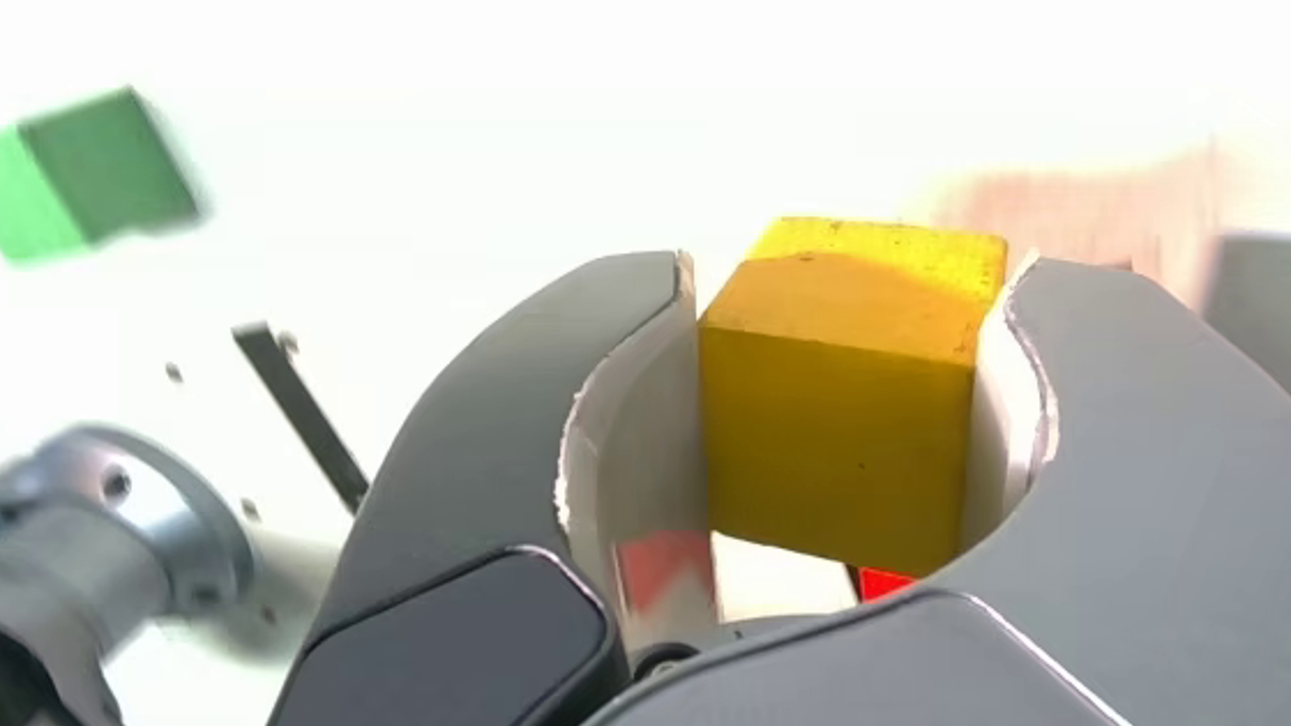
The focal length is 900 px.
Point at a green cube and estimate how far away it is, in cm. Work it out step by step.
Position in the image: (86, 174)
Edges: (54, 113), (95, 243)
Apparent size = √((95 - 54)² + (243 - 113)²) = 136 px
Physical size ≈ 3.7 cm
Distance = focal length × physical size / apparent size = 900 × 3.7 / 136 = 24.5 cm
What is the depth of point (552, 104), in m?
0.237
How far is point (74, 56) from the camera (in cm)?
27.7
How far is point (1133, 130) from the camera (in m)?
0.199
